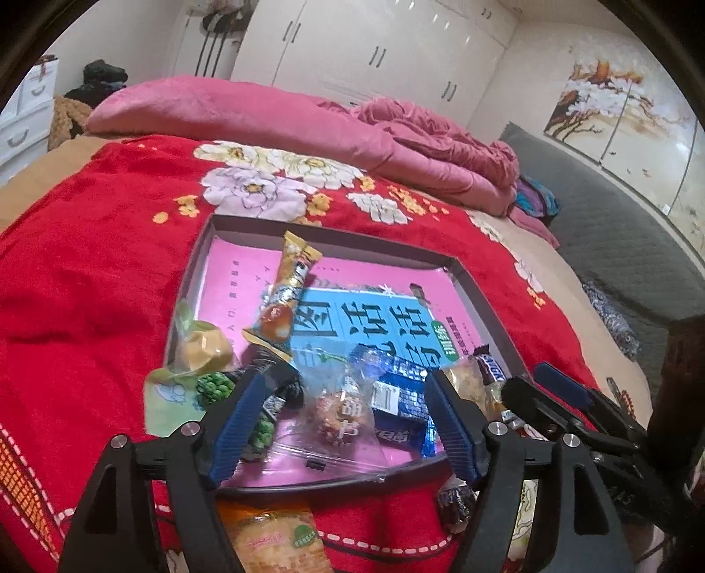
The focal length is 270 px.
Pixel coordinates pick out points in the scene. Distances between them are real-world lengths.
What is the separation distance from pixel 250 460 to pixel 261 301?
126 millimetres

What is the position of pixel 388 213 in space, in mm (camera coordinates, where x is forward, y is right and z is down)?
(381, 61, -129)

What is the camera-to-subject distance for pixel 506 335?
0.260 metres

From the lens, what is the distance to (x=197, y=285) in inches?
7.57

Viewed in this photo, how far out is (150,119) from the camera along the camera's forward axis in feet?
1.204

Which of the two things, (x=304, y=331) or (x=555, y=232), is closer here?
(x=304, y=331)

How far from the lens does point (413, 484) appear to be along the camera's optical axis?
151mm

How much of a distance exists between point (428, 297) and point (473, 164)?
2.464ft

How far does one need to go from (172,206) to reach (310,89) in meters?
2.417

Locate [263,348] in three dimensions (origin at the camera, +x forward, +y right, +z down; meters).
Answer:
(0.166, -0.053, 0.030)

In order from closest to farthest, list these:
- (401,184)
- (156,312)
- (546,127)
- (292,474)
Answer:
(292,474)
(156,312)
(401,184)
(546,127)

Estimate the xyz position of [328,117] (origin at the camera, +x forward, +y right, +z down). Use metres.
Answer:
(0.555, -0.047, -0.452)

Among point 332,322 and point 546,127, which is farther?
point 546,127

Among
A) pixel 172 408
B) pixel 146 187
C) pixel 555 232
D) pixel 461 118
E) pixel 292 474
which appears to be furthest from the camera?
pixel 461 118

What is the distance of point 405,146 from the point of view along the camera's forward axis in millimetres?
617

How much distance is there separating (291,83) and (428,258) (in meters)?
2.450

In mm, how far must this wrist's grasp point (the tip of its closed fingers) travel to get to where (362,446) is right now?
40

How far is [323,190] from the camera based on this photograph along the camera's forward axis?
37.4cm

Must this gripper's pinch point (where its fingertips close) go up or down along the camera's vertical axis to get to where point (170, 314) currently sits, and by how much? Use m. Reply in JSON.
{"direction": "up", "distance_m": 0.026}

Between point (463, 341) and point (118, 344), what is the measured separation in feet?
1.030

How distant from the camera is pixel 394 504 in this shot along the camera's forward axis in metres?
0.137

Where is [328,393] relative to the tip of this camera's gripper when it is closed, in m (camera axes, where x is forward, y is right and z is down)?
(0.003, -0.009, 0.012)

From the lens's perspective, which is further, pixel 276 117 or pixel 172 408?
pixel 276 117

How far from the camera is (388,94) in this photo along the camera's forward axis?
1.996 meters

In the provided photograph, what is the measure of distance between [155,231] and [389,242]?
25.8 cm

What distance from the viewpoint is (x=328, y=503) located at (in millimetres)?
127

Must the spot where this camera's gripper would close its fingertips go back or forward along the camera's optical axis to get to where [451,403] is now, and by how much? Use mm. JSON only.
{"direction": "back", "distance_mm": 42}
